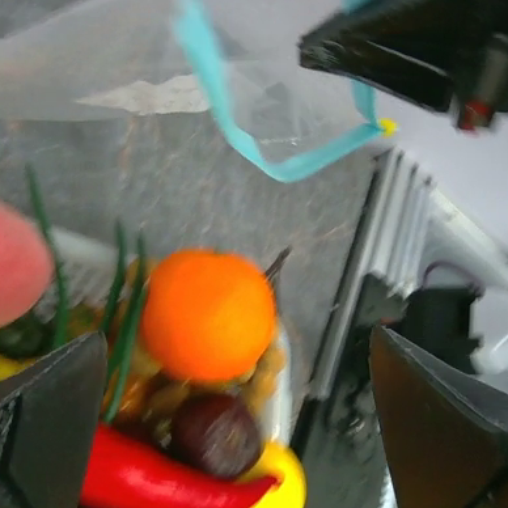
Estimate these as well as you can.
Q: Tell me which way, left or right, the TCP should go for the orange @ (210,316).
A: left
Q: How much does the wrist need to advance for the fingertips to be even with the orange @ (210,316)? Give it in inches.
A: 2.7
